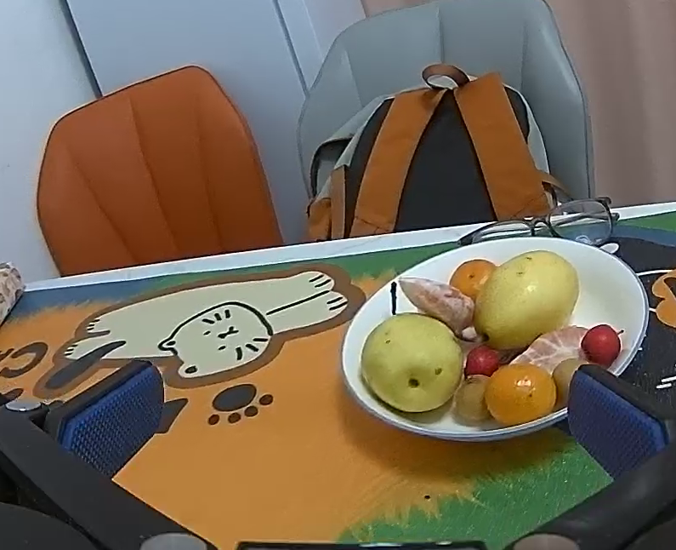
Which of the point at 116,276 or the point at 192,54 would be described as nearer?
the point at 116,276

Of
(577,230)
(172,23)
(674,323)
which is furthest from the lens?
(172,23)

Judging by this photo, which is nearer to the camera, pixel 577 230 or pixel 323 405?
pixel 323 405

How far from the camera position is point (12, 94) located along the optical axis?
1133mm

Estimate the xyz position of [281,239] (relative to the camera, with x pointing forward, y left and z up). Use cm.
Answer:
(125.1, 11.1, 6.9)

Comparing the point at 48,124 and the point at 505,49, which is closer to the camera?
the point at 505,49

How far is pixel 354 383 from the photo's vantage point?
40.1 cm

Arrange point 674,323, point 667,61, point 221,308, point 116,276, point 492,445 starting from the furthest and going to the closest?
point 667,61
point 116,276
point 221,308
point 674,323
point 492,445

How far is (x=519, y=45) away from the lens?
0.841m

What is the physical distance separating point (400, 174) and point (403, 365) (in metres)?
0.518

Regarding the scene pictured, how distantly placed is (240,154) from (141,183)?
23.2cm

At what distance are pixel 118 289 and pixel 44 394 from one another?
0.638 feet

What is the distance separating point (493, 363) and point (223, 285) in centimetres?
35.4

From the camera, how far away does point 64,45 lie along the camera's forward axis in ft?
4.163

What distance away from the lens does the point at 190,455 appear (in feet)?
1.460

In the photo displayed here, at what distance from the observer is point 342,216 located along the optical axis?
0.884m

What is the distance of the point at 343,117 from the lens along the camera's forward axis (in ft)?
3.255

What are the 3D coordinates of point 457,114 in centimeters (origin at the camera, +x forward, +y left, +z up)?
(85.1, -16.6, 22.1)

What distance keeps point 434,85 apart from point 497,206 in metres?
0.212

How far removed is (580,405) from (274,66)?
46.69 inches

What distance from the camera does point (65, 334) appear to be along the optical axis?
0.681 meters

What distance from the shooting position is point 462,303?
1.329ft

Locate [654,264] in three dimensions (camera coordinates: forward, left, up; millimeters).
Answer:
(462, -251, 4)
